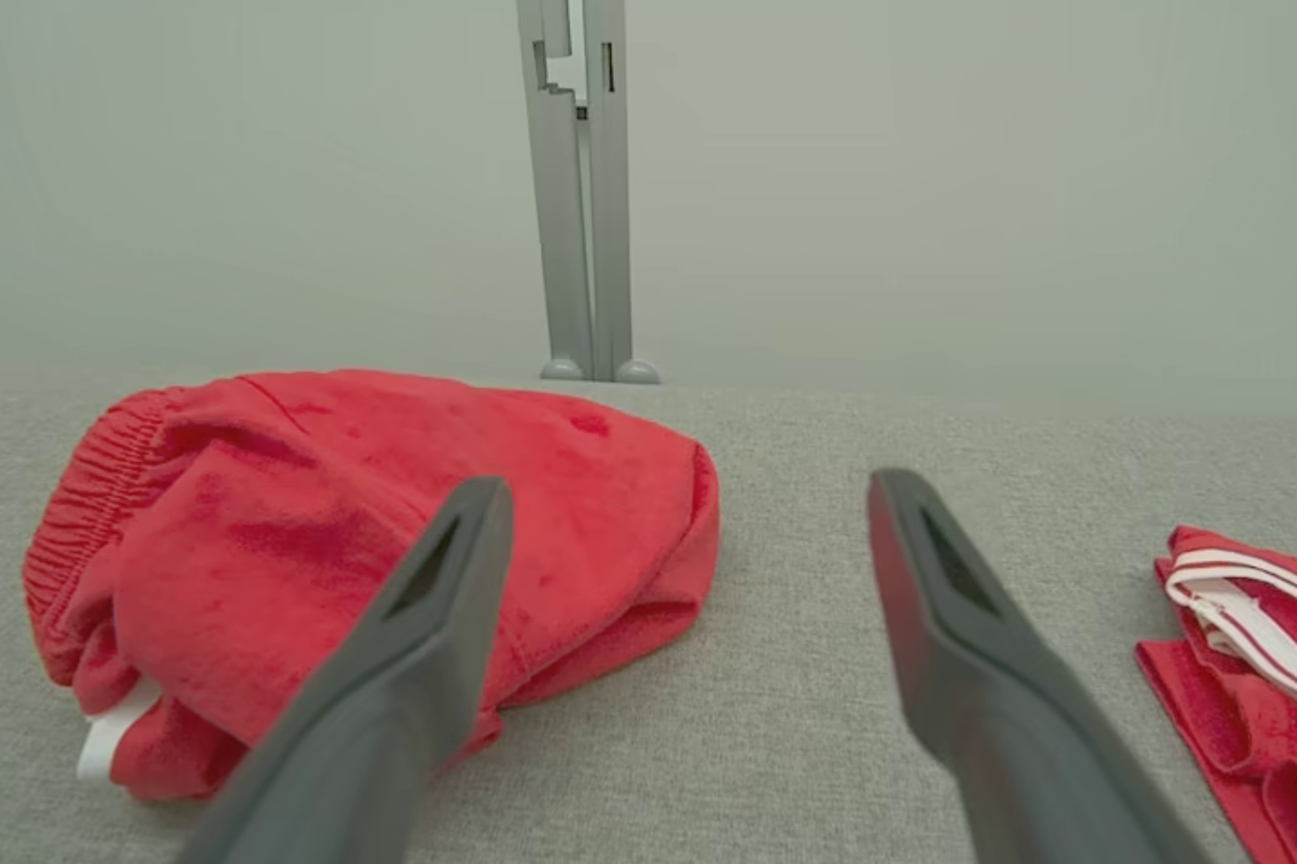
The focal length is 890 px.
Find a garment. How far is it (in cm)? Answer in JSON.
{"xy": [251, 491], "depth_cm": 21.2}
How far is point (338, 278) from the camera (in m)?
0.79
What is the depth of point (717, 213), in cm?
71.8
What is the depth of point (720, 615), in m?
0.31
